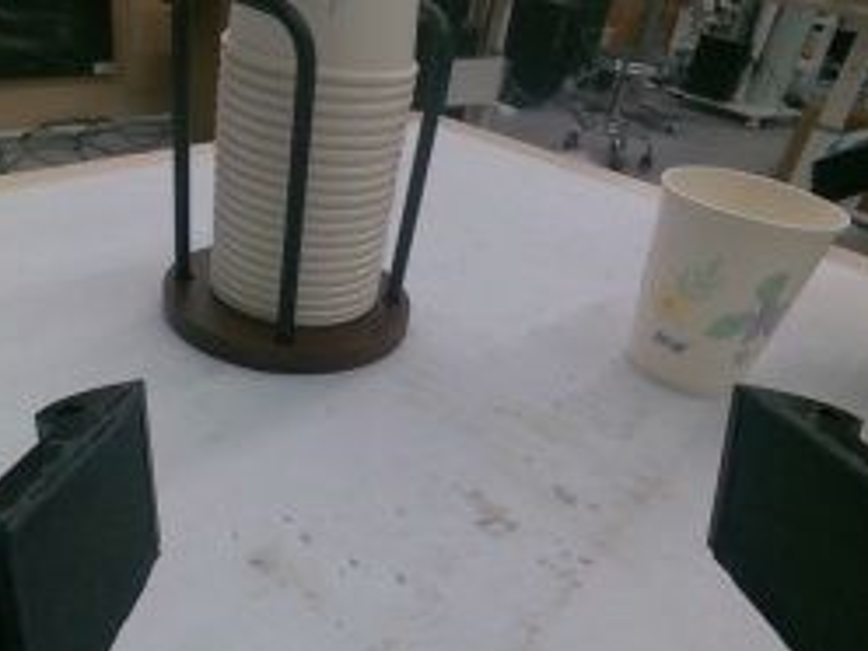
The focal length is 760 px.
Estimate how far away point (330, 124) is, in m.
0.262
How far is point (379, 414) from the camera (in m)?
0.285
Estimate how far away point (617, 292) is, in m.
0.417
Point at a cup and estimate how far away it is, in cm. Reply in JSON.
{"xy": [747, 229], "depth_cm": 28.0}
